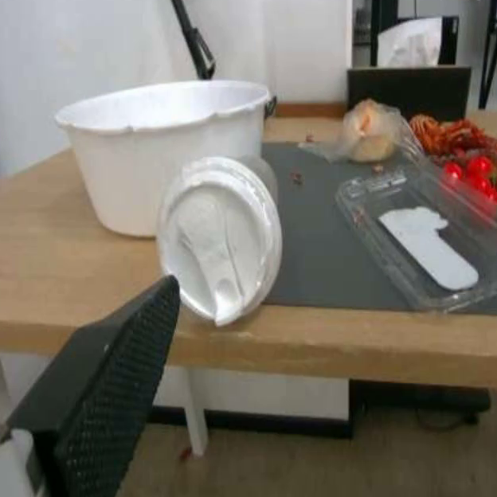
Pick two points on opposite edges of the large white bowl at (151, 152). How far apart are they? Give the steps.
True size: about 19.4 cm
Edges: (85, 181), (265, 104)
Size in pixels = sqrt((265 - 85)^2 + (181 - 104)^2) = 196 px
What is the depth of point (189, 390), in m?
1.10
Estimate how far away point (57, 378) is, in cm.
7.6
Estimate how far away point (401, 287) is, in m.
0.30
